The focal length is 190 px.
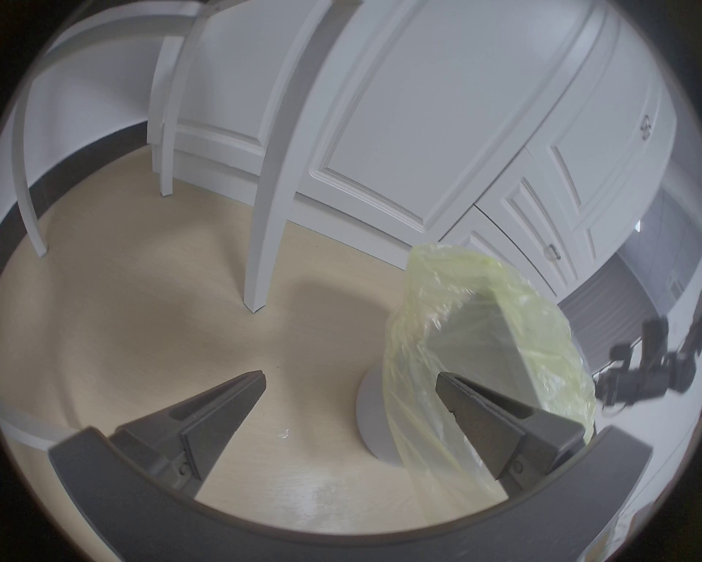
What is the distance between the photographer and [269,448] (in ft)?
0.554

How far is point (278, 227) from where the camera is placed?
179 millimetres

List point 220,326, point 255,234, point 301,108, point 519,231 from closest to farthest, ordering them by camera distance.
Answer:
point 301,108 < point 255,234 < point 220,326 < point 519,231

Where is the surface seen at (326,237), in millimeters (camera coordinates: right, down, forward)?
(-62, -114, 481)

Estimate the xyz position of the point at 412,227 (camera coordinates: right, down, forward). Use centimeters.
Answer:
(15.1, -13.1, 43.9)

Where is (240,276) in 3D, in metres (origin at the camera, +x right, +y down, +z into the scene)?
(-0.187, -0.009, 0.296)

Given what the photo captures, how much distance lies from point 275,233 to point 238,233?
232mm

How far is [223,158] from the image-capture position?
32.0 centimetres

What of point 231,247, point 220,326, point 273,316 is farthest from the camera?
point 231,247

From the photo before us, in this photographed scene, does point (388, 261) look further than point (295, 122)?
Yes

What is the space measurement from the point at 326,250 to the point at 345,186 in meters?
0.152

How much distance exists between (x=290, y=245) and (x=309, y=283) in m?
0.107

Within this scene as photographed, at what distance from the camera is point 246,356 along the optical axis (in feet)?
0.741

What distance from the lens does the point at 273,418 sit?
0.194 meters

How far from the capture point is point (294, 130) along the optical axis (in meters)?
0.108

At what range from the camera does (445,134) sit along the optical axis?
28.1cm

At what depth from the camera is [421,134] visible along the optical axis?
0.289 metres

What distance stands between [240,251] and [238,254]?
0.42 inches

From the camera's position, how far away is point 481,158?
30.2 cm

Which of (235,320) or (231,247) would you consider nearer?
(235,320)

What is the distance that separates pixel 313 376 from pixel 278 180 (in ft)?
0.810

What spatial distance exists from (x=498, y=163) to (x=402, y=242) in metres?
0.299

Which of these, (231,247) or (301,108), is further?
(231,247)
